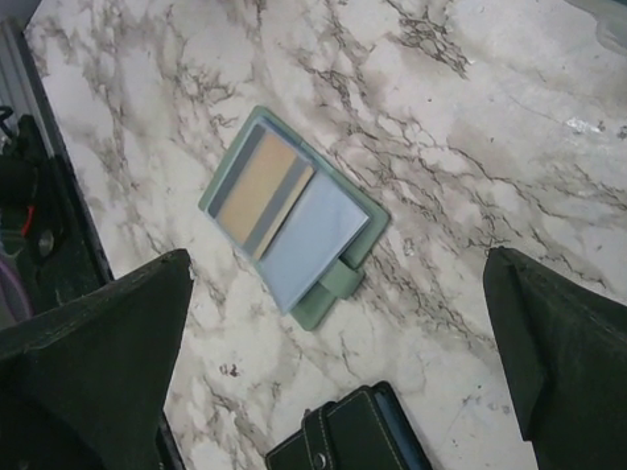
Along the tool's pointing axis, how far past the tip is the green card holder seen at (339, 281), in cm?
The green card holder seen at (339, 281): 10.0 centimeters.

